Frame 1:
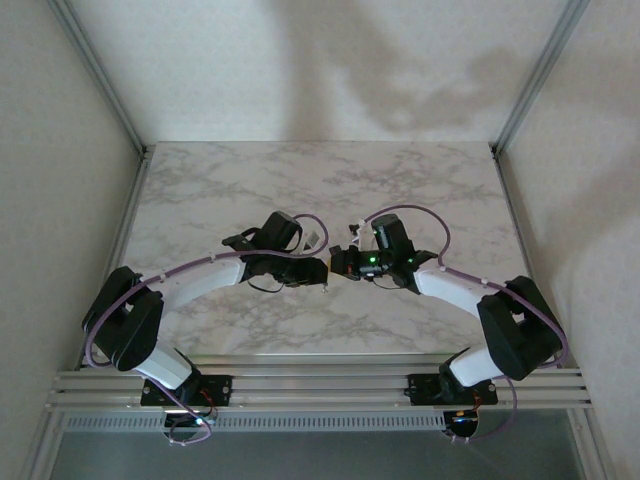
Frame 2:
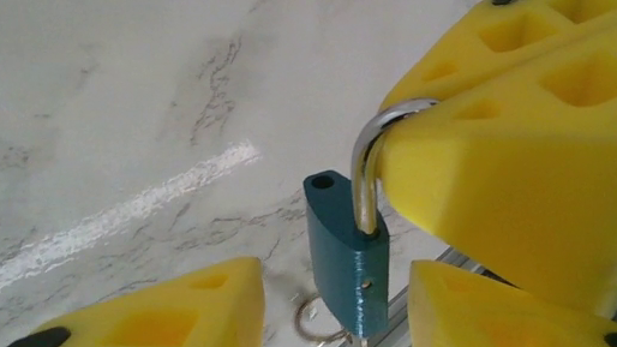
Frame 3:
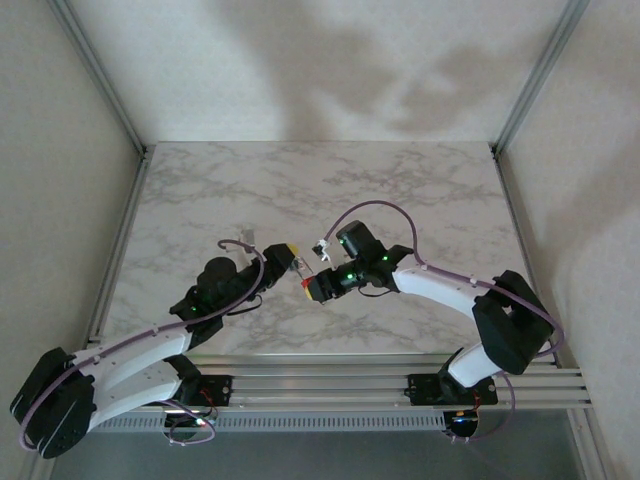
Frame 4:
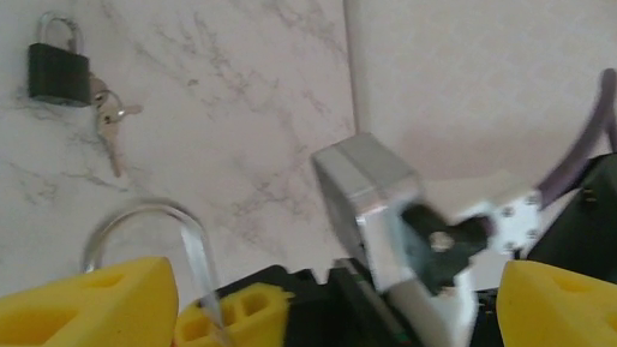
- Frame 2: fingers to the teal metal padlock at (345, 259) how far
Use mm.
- The teal metal padlock at (345, 259) lies roughly 14 millimeters from the fingertips.
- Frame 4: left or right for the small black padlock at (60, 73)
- In the photo, the small black padlock at (60, 73) is found to the left of the gripper.
